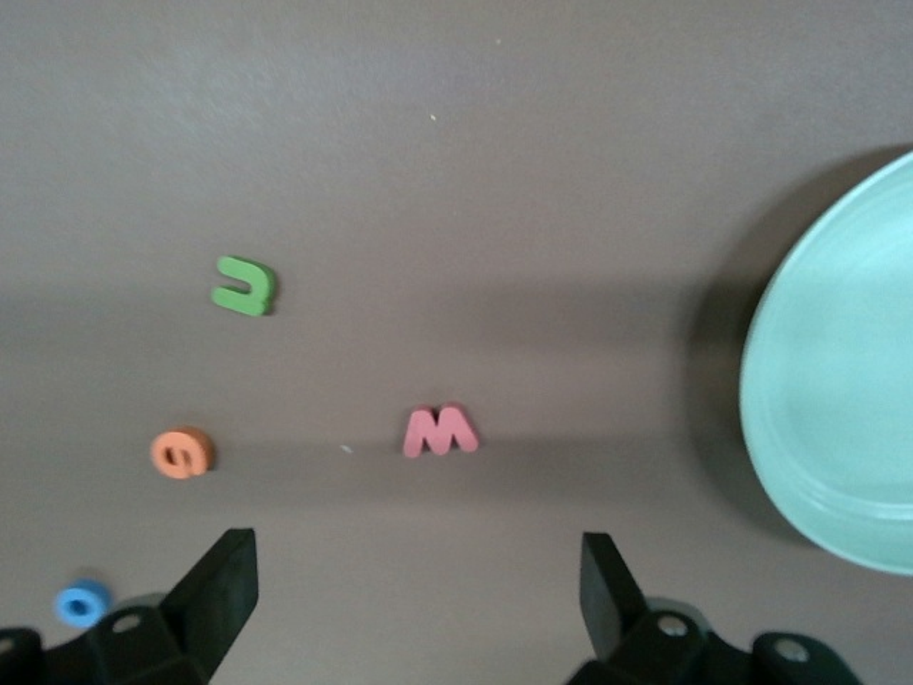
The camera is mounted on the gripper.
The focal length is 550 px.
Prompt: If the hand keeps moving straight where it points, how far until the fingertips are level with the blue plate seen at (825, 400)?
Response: Around 9.3 cm forward.

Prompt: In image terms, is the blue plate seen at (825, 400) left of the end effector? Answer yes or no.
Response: no

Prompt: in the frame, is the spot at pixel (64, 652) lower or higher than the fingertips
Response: The spot at pixel (64, 652) is lower in the frame.

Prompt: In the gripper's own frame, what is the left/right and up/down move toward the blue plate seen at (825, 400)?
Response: Move 18.2 cm right and 2.3 cm up.

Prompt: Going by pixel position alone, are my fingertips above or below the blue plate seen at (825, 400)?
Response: The fingertips appear below the blue plate seen at (825, 400) in the shot.

